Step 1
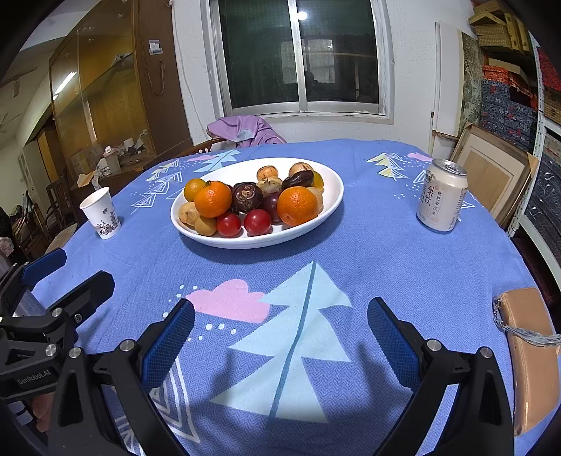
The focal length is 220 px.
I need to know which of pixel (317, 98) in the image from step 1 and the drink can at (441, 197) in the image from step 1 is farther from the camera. pixel (317, 98) in the image from step 1
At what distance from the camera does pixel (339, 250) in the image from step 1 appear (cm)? 24.3
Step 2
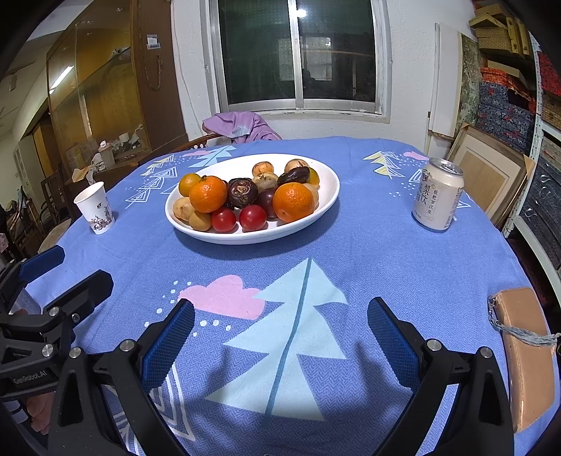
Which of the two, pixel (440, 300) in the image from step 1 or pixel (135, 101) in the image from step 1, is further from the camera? pixel (135, 101) in the image from step 1
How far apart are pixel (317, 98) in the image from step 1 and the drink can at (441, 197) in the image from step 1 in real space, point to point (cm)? 132.9
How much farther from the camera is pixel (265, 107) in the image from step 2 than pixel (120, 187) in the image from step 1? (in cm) 28.1
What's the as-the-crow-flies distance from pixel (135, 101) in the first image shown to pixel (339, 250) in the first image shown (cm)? 132.1
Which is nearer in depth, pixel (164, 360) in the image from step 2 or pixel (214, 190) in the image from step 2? pixel (164, 360) in the image from step 2
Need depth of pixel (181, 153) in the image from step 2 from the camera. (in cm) 58.7
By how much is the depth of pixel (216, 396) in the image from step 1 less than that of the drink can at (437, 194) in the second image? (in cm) 8.9
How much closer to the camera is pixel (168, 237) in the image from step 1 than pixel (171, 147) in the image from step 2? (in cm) 86.8
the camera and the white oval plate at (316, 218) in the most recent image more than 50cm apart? No.
